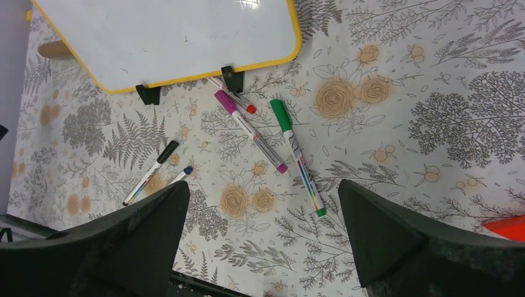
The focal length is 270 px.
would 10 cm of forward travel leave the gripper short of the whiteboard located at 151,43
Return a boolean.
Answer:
True
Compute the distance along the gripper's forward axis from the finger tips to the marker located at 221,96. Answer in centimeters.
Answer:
19.4
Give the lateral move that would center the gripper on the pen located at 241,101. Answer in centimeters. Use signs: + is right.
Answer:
-2.9
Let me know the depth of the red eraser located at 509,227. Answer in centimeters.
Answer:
20.9
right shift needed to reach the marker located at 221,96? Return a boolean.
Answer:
False
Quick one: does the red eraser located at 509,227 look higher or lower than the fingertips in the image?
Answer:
Lower
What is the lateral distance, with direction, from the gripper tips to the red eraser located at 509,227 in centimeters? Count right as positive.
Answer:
19.4
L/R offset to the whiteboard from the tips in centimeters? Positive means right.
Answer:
-13.9
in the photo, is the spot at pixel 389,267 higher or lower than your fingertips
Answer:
Lower
